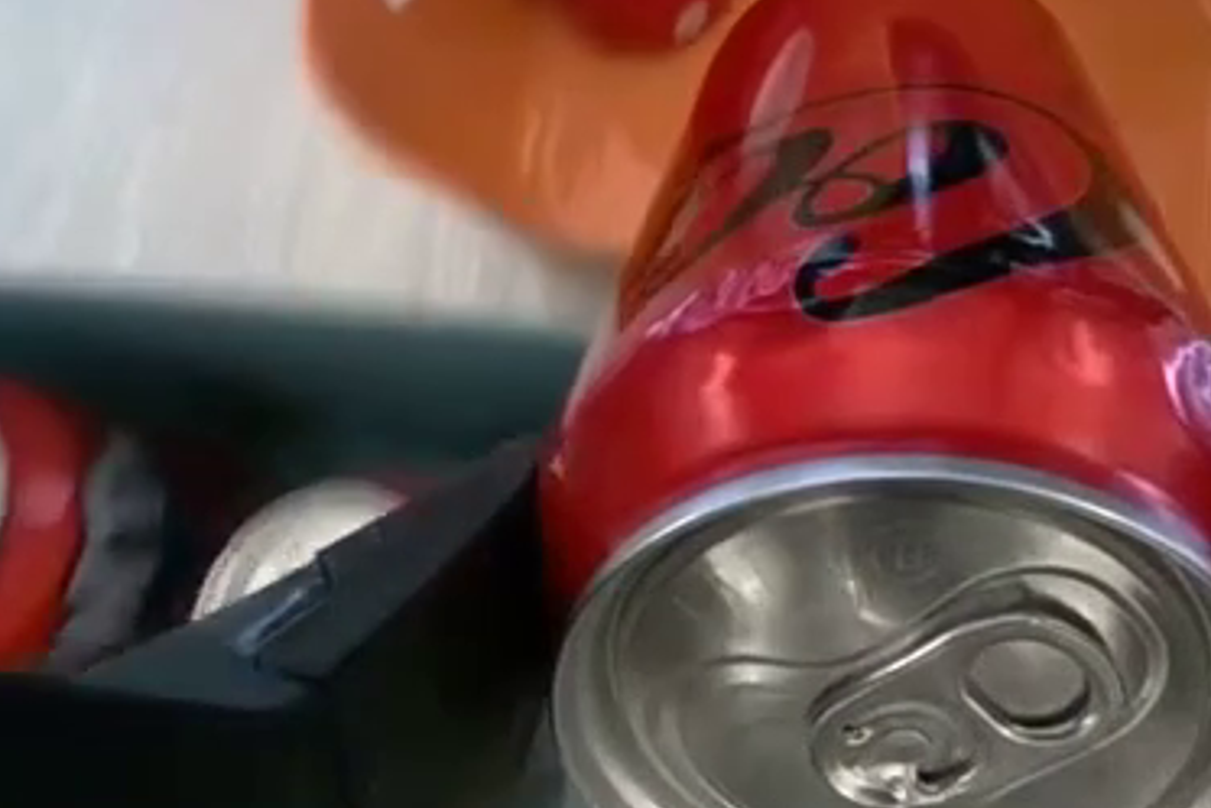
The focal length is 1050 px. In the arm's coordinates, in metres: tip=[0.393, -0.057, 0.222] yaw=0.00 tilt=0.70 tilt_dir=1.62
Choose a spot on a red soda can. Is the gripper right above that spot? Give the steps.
Red soda can: pixel (897, 267)
Where the gripper would land: (856, 488)
Offset right in the picture: about 0.002 m
Offset up in the picture: about 0.012 m
Picture right, in the arm's axes = (cos(yaw), sin(yaw)) = (cos(0.00), sin(0.00)) = (1.000, 0.000)
Picture up, in the arm's axes = (-sin(yaw), cos(yaw)) = (0.000, 1.000)
Move = offset right * picture right + offset up * picture up = 0.002 * (1.000, 0.000) + 0.012 * (0.000, 1.000) = (0.002, 0.012) m
Target = tip + move = (0.393, -0.057) + (0.002, 0.012) = (0.395, -0.045) m
Length of the move = sqrt(0.002^2 + 0.012^2) = 0.012 m
Lined up (within 0.02 m)? 0.012 < 0.02, so yes
